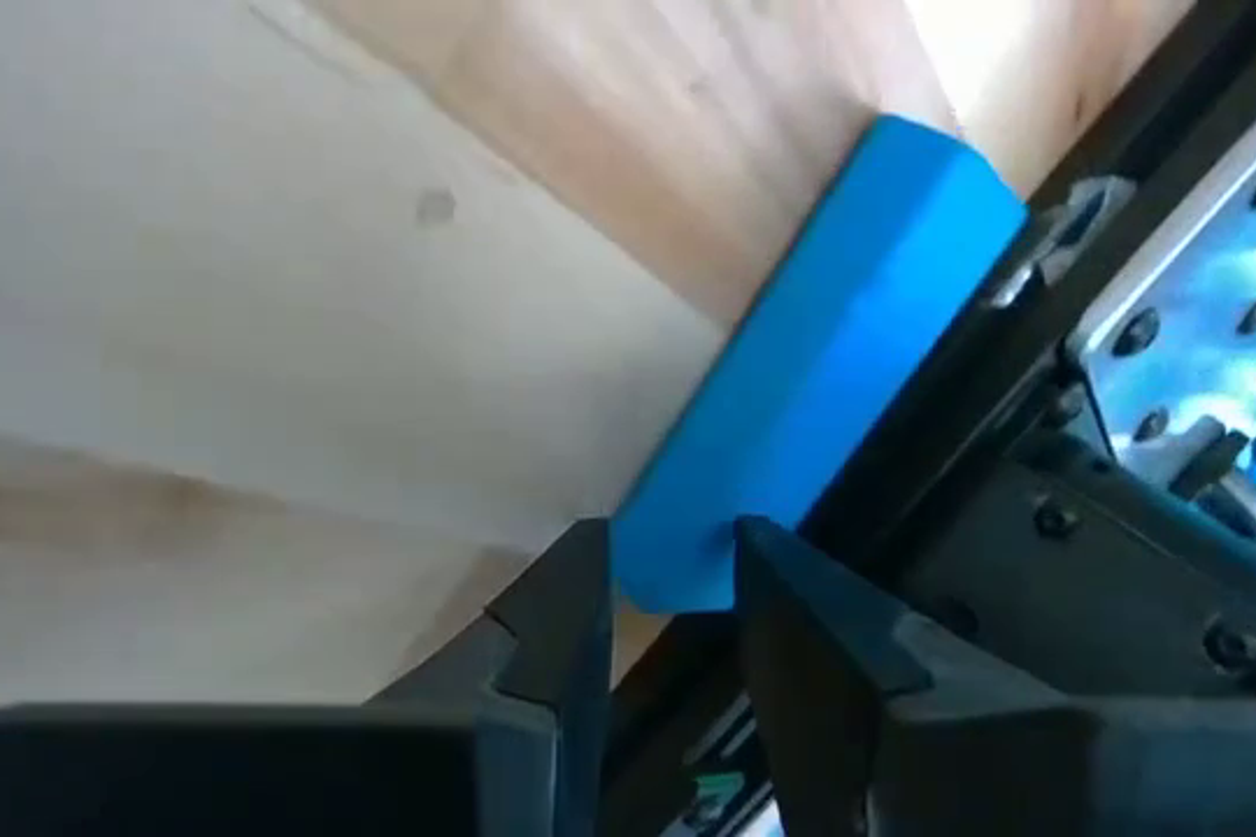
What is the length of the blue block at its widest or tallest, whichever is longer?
around 3.1 in

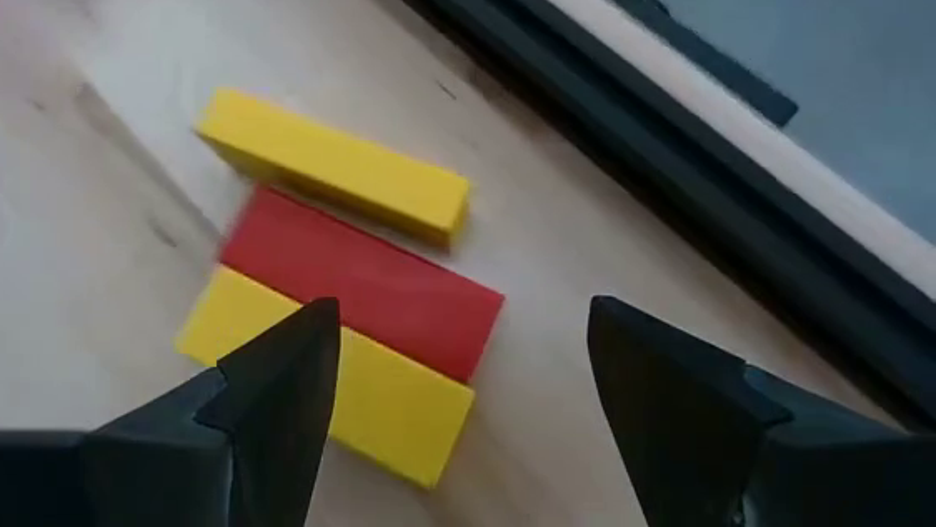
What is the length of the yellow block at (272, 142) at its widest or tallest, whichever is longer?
around 3.0 in

